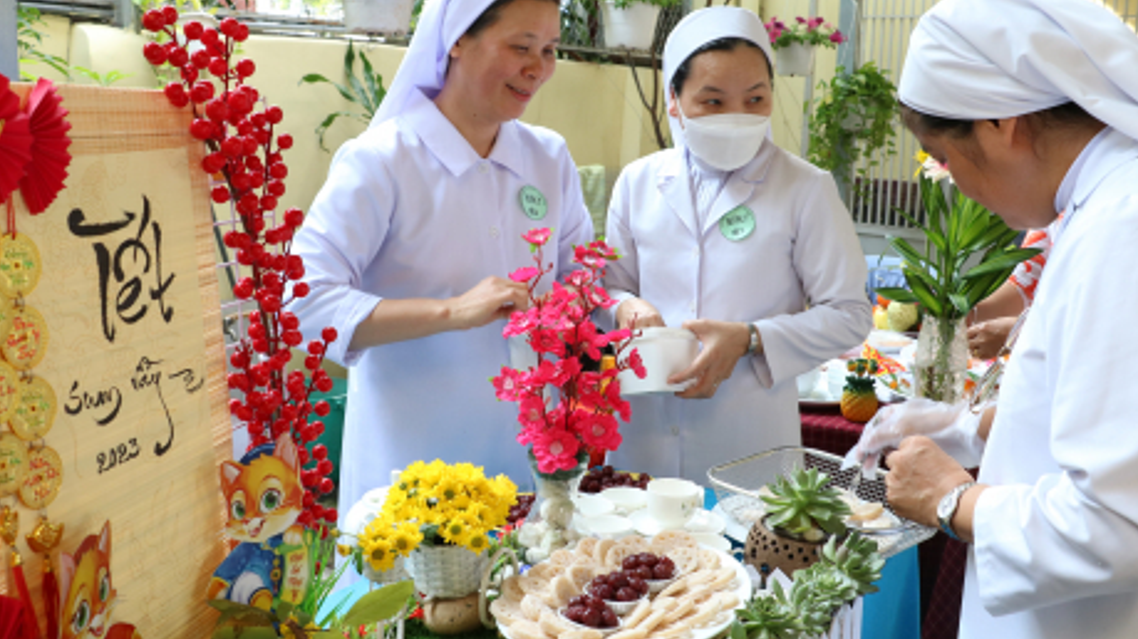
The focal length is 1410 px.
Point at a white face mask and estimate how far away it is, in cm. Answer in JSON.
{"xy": [725, 137], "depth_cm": 247.6}
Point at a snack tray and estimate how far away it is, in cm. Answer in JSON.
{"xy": [797, 456], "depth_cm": 222.3}
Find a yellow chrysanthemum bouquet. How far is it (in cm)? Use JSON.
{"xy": [437, 511], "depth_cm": 176.6}
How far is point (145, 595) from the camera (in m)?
1.466
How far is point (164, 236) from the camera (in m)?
1.482
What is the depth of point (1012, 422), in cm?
170.0
